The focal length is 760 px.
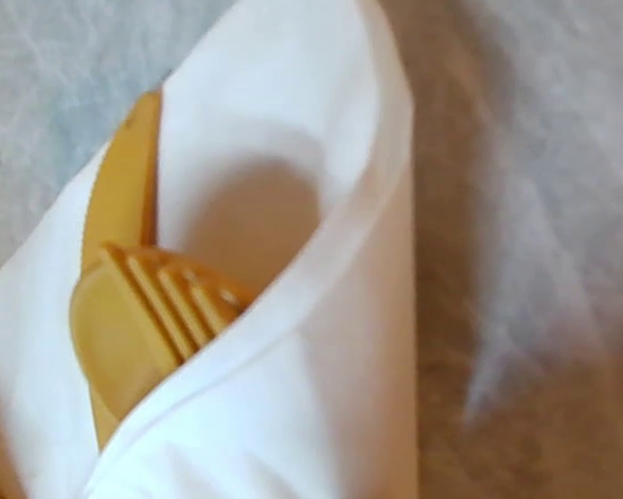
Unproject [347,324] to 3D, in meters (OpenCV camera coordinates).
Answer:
(0.004, 0.008, 0.084)

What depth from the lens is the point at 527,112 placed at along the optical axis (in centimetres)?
7.7

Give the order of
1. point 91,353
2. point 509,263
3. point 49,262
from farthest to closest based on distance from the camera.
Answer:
point 49,262
point 91,353
point 509,263

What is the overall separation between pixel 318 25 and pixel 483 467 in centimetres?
5.6

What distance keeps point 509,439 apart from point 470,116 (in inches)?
1.46

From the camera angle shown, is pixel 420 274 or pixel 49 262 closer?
pixel 420 274

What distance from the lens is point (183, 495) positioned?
4.05 inches

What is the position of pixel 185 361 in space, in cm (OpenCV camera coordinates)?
(-1.6, 1.4, 9.3)

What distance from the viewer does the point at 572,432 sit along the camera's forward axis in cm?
7.9

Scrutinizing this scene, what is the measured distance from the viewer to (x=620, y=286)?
0.074 m

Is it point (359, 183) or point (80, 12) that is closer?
point (359, 183)

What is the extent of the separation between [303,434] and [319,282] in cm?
1.9

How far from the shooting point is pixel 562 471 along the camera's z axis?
0.080 m

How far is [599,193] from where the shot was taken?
0.073 metres

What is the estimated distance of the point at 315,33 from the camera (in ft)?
0.286

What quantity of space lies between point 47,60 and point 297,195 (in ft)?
0.204

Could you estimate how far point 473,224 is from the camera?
8.3 centimetres

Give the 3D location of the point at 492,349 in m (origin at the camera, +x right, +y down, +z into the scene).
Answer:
(0.020, 0.011, 0.083)

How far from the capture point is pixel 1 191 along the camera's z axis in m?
0.141

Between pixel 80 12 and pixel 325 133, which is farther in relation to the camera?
pixel 80 12

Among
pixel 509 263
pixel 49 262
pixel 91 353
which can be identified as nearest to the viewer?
pixel 509 263

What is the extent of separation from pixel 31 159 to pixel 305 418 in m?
0.077
